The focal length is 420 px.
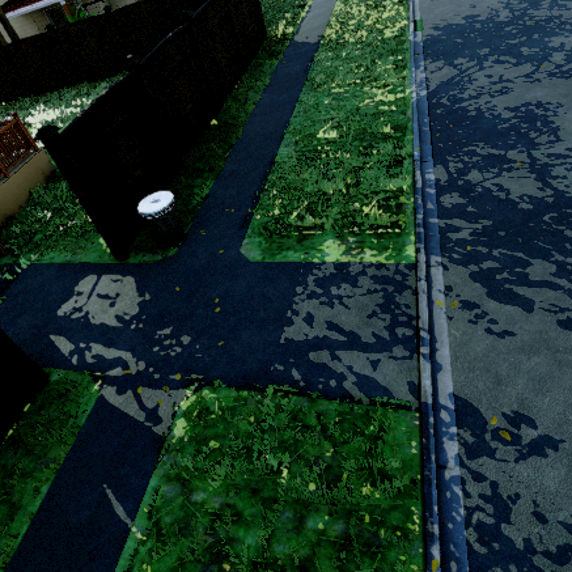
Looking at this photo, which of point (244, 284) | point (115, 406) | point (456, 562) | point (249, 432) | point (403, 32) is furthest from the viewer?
point (403, 32)

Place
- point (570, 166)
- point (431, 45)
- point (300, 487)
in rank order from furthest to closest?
point (431, 45) → point (570, 166) → point (300, 487)

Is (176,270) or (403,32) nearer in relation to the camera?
(176,270)

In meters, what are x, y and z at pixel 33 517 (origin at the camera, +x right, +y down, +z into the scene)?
(-2.84, 2.59, 4.45)

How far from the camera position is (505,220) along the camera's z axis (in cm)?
649

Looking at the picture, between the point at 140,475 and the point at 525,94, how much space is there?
9705 mm

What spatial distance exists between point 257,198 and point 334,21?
11.2m

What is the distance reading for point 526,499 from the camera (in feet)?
13.1

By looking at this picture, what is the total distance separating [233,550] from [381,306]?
10.9ft

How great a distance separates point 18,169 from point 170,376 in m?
8.13

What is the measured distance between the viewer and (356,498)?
409 centimetres

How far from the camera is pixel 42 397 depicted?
5.59 m

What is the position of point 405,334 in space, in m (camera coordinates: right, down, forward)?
(1.43, 0.59, 5.42)

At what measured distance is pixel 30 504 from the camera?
4563 mm

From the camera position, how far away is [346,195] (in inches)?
296

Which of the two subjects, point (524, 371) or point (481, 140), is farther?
point (481, 140)

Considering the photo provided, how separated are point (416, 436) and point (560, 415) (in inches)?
52.7

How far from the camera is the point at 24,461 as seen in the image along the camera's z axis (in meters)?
4.95

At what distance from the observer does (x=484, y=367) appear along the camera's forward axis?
494 cm

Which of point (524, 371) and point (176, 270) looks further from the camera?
point (176, 270)

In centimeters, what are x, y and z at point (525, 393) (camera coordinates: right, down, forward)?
(240, 109, 465)

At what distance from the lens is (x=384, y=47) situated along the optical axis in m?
12.6

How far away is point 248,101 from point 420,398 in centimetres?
997
